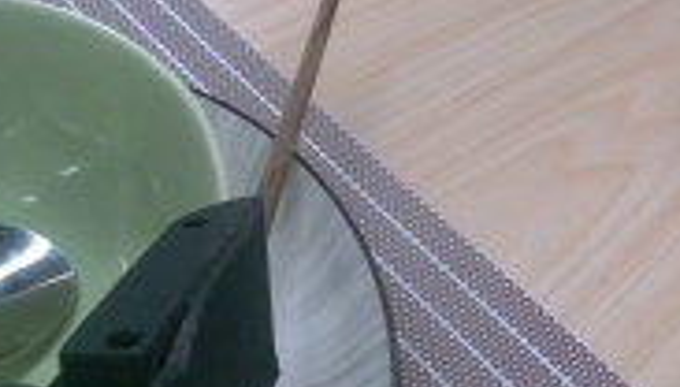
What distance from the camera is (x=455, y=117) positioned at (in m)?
0.267

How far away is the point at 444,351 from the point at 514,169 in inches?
2.86

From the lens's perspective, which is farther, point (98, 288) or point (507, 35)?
point (507, 35)

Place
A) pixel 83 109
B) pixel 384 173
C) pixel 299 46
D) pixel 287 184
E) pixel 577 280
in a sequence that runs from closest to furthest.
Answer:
pixel 83 109 → pixel 287 184 → pixel 577 280 → pixel 384 173 → pixel 299 46

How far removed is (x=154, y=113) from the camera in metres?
0.164

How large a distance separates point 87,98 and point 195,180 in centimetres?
3.7

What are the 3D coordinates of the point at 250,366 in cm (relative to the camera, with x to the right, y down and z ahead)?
(-1.0, 1.9, 9.0)

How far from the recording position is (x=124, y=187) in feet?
0.594

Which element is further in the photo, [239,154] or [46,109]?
[239,154]

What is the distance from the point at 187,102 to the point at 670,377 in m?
0.144

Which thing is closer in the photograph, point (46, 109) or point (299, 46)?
point (46, 109)

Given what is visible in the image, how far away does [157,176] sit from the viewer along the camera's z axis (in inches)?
6.66

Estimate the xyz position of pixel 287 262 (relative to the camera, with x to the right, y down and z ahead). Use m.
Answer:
(-0.012, 0.017, 0.197)

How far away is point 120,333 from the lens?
0.233ft

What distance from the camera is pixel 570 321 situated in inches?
8.53

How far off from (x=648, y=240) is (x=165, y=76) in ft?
0.508

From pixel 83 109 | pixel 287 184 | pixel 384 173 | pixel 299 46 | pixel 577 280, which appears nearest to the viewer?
pixel 83 109

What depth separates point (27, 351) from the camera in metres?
0.180

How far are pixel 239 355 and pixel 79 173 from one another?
0.113 m

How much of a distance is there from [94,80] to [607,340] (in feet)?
0.476

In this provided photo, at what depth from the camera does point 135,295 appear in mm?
77

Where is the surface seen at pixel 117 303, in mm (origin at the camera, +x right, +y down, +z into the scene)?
(-20, 10, 77)

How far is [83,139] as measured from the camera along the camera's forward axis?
18.2 cm
